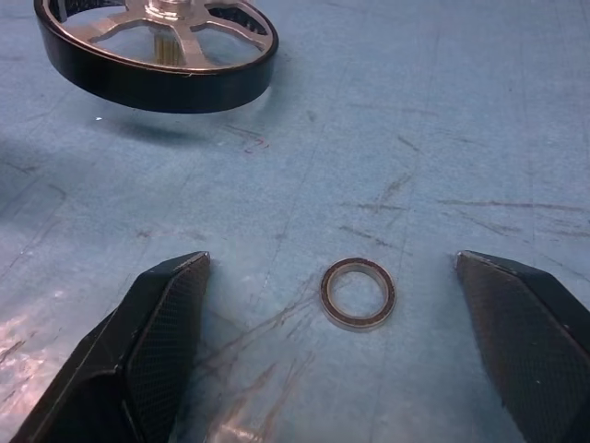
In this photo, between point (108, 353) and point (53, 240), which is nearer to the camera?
point (108, 353)

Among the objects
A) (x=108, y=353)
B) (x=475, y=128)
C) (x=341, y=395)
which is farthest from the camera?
(x=475, y=128)

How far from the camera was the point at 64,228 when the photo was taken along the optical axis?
0.114 metres

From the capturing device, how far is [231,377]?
0.089 m

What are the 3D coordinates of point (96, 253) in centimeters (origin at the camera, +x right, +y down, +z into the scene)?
(-5.8, 1.0, 10.9)

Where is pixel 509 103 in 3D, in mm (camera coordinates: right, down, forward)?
(90, -48, 148)

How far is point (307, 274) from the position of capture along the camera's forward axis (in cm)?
10.5

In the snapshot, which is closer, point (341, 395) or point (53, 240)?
point (341, 395)

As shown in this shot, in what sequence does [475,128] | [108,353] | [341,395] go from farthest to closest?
[475,128] → [341,395] → [108,353]

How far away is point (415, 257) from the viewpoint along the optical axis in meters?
0.108

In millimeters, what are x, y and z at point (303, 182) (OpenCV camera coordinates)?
(5, -13, 124)

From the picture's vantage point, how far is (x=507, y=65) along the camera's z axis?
16.3cm

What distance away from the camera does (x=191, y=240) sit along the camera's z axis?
11.1cm

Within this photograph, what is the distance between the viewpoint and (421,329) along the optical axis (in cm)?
9.6

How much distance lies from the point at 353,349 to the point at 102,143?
0.114m

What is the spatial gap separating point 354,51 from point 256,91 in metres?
0.061

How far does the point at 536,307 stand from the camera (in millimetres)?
69

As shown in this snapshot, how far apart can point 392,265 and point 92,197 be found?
0.099m

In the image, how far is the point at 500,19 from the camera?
0.185 metres

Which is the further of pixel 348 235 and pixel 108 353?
pixel 348 235

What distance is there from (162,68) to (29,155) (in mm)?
64

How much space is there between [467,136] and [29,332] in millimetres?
156
